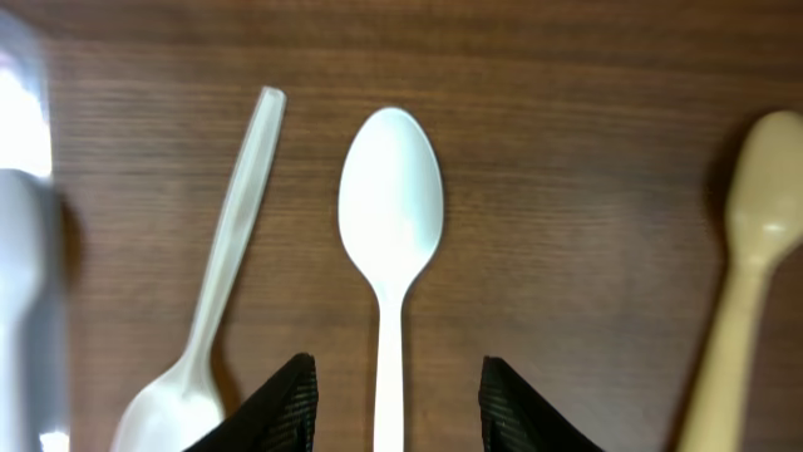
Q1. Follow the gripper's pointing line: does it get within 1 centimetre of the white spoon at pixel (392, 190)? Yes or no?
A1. no

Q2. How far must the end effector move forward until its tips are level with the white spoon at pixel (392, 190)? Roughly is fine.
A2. 6 centimetres

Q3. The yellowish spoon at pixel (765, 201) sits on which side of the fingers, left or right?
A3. right

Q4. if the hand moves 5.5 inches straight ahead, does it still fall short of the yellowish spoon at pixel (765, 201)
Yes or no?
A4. no

